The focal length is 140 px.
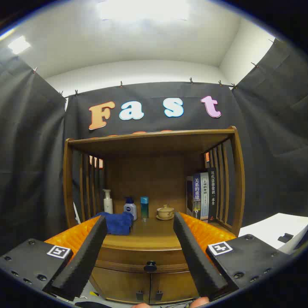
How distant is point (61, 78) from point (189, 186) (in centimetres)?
290.9

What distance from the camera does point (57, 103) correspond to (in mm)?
1272

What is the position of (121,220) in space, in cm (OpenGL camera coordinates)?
(-11.9, -29.4, -47.2)

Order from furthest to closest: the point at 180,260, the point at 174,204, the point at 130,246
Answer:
the point at 174,204 → the point at 130,246 → the point at 180,260

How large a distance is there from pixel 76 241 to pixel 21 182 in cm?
104.2

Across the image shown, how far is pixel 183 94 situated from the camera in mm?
1415

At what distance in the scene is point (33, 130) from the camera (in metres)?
0.845

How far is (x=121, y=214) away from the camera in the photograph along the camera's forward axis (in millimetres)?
553

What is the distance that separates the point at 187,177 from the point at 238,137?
357 mm

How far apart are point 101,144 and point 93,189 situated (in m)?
0.276

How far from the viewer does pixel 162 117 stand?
1317 millimetres

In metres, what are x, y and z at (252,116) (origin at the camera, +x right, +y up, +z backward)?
(1.156, 0.509, -1.267)

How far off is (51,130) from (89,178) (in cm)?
101.3

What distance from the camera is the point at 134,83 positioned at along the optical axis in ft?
5.349

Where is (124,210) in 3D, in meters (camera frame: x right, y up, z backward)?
(-0.148, -0.327, -0.644)

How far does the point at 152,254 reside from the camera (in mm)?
312

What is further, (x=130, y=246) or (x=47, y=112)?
(x=47, y=112)

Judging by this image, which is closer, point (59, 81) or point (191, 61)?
point (59, 81)

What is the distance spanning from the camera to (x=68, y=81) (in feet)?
5.797

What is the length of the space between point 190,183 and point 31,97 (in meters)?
1.487

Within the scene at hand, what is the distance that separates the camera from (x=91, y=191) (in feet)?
1.828

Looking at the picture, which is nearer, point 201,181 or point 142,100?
point 201,181

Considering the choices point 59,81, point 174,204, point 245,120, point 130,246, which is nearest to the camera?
point 130,246
